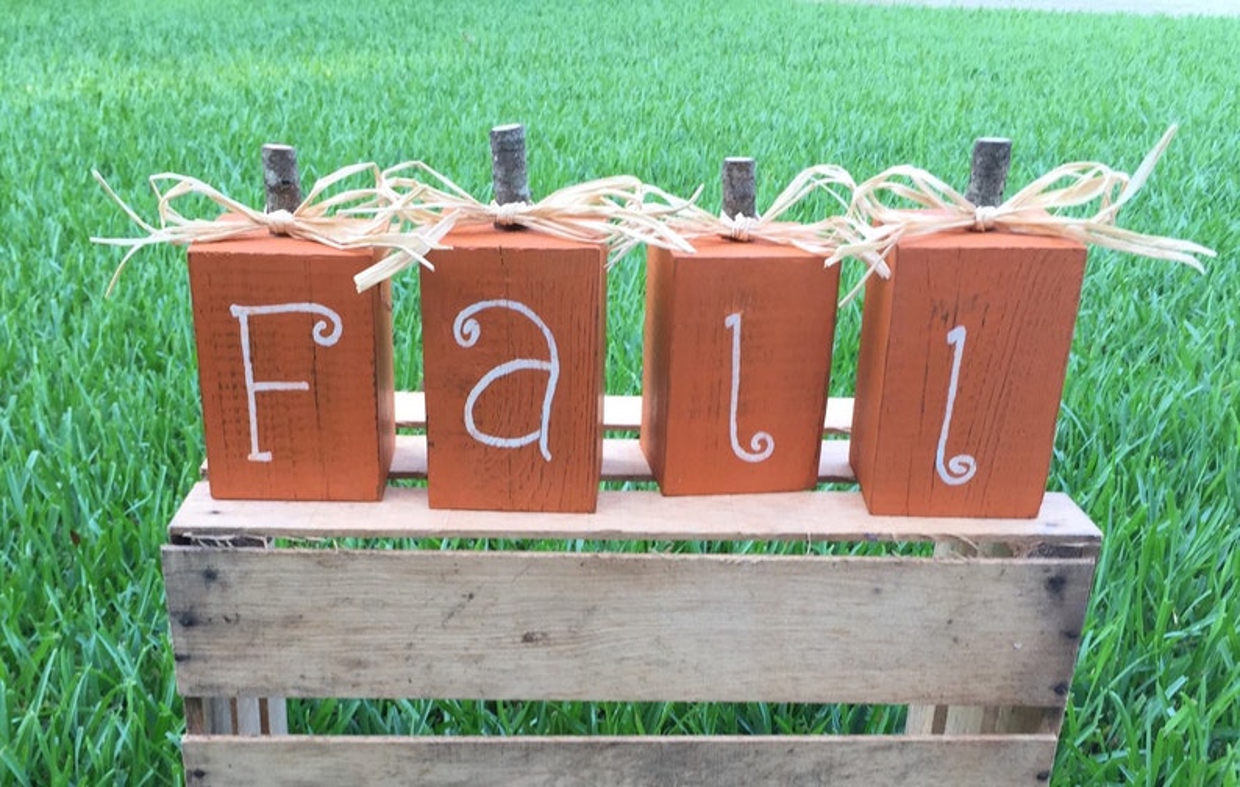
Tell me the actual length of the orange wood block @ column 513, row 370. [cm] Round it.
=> 14
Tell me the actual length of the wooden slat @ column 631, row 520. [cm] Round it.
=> 47
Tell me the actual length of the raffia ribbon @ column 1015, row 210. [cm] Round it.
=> 18
